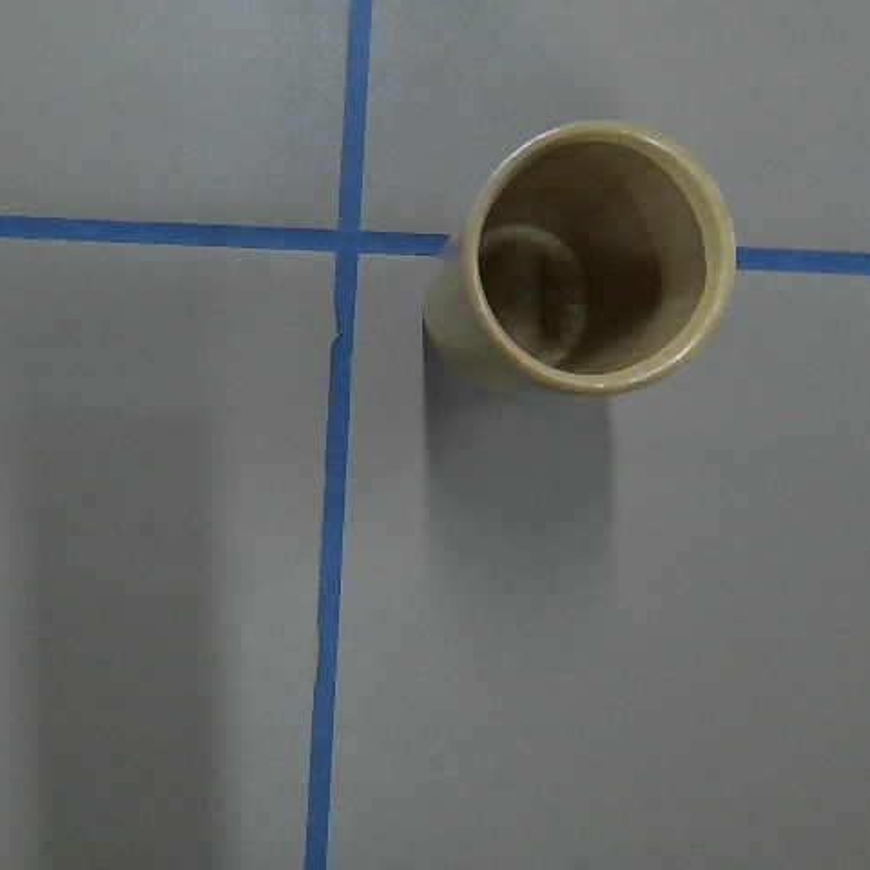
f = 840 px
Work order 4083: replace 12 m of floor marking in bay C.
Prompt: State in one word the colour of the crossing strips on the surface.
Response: Blue

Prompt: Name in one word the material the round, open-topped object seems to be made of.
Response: Ceramic

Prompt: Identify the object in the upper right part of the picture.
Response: It is a tall tan cup.

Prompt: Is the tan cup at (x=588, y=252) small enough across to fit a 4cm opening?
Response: nope

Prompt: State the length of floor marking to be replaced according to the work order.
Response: The work order calls for 12 m of floor marking to be replaced.

